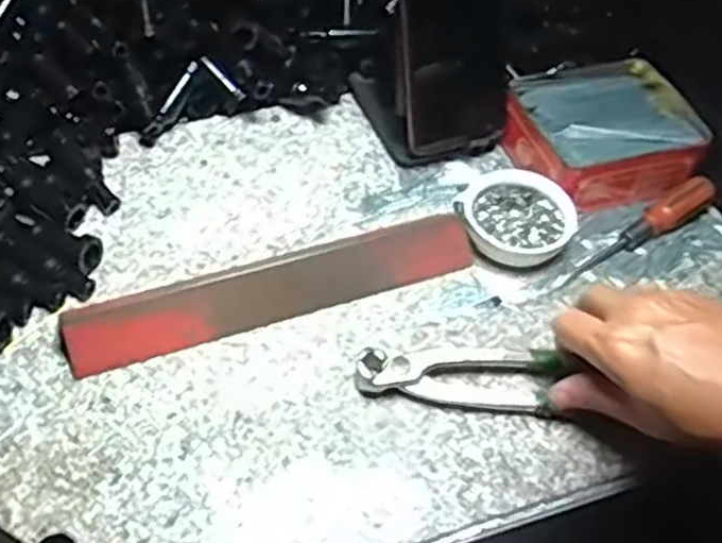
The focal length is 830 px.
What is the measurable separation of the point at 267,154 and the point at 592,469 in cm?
31.8

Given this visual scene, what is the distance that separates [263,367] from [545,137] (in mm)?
264

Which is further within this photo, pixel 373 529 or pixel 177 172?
pixel 177 172

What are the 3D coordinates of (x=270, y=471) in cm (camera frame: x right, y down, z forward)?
(-5.0, 11.0, 45.9)

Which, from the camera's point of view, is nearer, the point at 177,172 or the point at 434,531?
the point at 434,531

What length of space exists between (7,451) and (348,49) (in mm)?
376

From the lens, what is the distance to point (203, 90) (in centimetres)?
64.3

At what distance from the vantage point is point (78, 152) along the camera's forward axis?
0.572 metres

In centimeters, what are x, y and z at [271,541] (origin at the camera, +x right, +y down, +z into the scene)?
(-4.7, 14.0, 43.2)

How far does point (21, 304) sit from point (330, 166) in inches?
9.51

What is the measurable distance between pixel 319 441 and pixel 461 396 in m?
0.089

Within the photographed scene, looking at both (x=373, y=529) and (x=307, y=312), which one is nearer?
(x=373, y=529)

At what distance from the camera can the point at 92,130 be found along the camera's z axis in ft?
1.961

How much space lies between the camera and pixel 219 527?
17.05 inches

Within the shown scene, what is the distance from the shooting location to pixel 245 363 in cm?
50.0

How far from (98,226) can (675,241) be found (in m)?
0.405

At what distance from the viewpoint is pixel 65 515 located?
42.9 centimetres

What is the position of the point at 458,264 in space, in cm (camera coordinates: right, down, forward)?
(6.6, -0.5, 56.8)

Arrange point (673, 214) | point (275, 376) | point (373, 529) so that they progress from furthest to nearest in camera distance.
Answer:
point (673, 214)
point (275, 376)
point (373, 529)

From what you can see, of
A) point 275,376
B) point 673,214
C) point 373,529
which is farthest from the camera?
point 673,214

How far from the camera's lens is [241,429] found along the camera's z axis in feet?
1.552

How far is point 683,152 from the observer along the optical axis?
1.970 ft

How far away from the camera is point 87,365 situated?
484 mm
